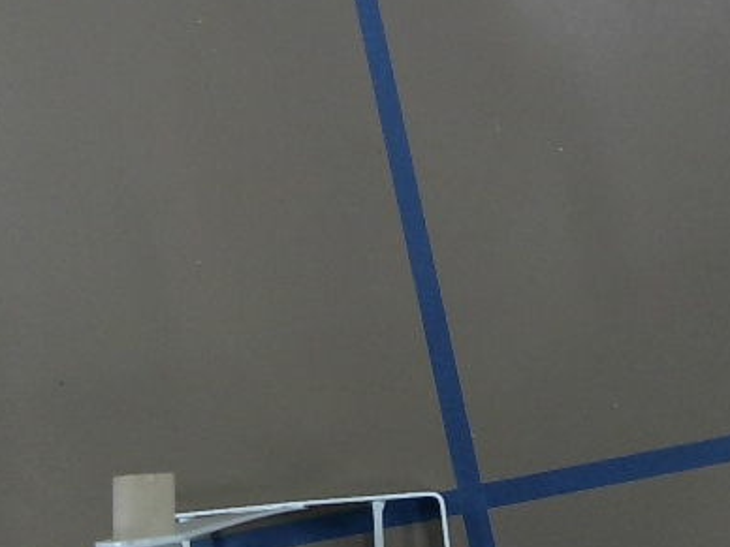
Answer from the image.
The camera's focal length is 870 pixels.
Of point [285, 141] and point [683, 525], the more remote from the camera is point [285, 141].
